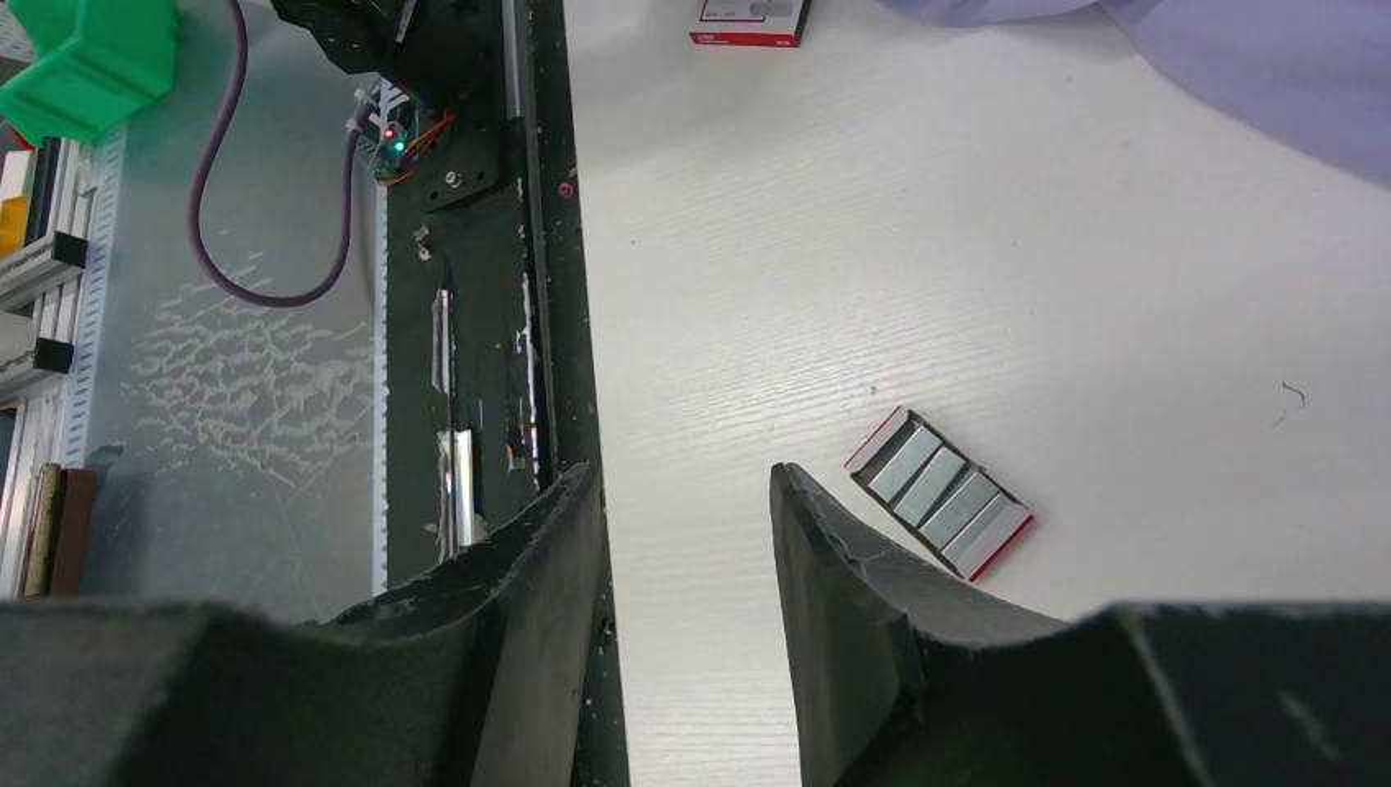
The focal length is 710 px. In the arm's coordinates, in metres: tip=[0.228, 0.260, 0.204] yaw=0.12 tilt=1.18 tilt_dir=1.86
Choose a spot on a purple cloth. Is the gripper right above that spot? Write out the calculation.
Purple cloth: at (1281, 61)
Where the gripper would land: (857, 532)
Offset right in the picture ~ 0.180 m
Offset up in the picture ~ 0.172 m
Picture right, in the arm's axes = (cos(yaw), sin(yaw)) = (cos(0.12), sin(0.12)) = (0.993, 0.120)
Picture up, in the arm's axes = (-sin(yaw), cos(yaw)) = (-0.120, 0.993)
Move = offset right * picture right + offset up * picture up = 0.180 * (0.993, 0.120) + 0.172 * (-0.120, 0.993) = (0.158, 0.192) m
New position = tip + move = (0.228, 0.260) + (0.158, 0.192) = (0.386, 0.452) m
Distance to move = sqrt(0.158**2 + 0.192**2) = 0.249 m
Lined up (within 0.02 m)? 0.249 >= 0.02, so no
